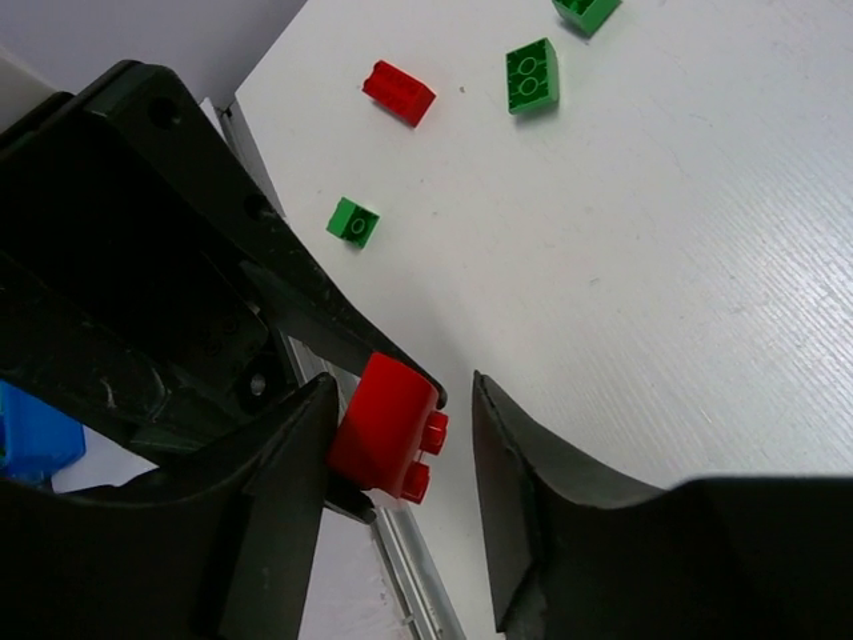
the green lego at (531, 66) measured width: 36mm
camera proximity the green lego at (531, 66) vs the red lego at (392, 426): the red lego
